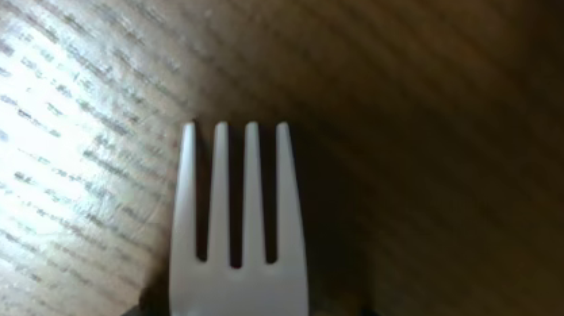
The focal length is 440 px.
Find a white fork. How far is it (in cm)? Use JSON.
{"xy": [240, 307], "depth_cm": 8.1}
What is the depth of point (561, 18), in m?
0.065
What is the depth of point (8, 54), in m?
0.071
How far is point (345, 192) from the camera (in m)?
0.081
